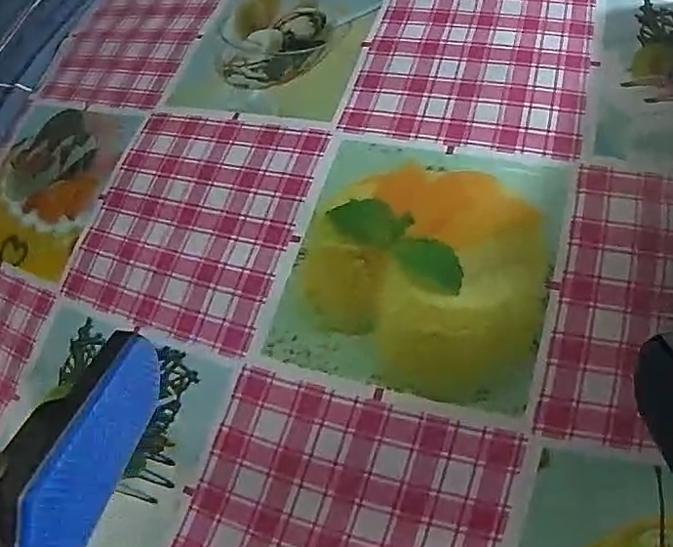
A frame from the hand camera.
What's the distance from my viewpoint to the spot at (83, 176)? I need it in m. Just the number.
0.34
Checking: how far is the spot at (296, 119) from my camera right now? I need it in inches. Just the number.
12
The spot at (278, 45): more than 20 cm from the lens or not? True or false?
true
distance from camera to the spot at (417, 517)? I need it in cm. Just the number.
21
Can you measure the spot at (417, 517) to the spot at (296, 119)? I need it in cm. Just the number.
20
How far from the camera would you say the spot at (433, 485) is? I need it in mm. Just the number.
215
